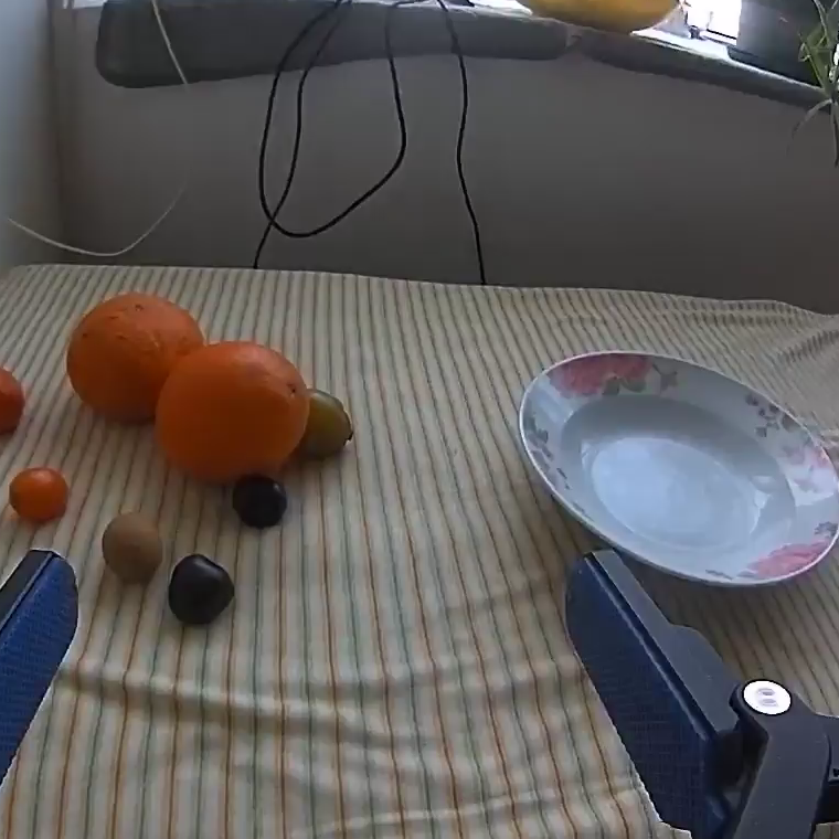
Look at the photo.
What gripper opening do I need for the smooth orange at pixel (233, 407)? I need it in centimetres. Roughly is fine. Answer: 7 cm
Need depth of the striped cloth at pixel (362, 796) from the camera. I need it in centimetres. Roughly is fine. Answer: 19 cm
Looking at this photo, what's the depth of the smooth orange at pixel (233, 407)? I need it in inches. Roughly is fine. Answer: 11 in
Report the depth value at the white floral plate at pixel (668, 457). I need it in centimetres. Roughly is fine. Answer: 33 cm
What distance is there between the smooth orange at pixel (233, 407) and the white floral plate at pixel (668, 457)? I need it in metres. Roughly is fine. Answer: 0.23 m
